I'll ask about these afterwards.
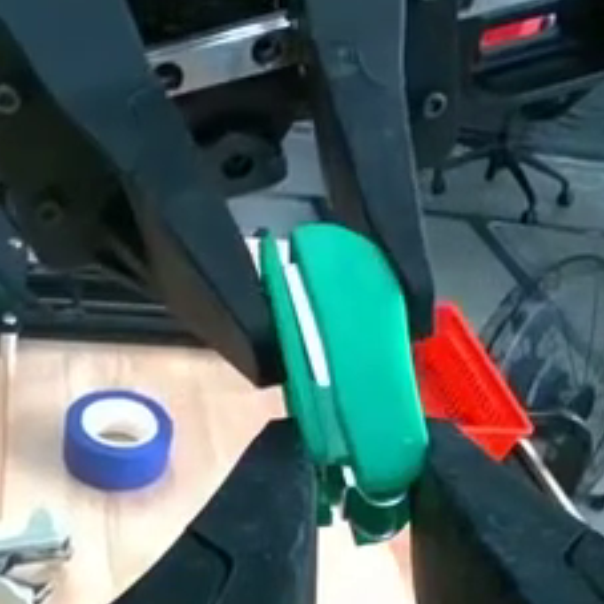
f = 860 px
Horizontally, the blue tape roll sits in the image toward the left.
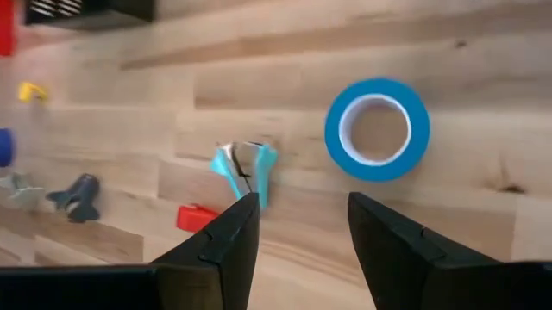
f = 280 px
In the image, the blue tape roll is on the right.
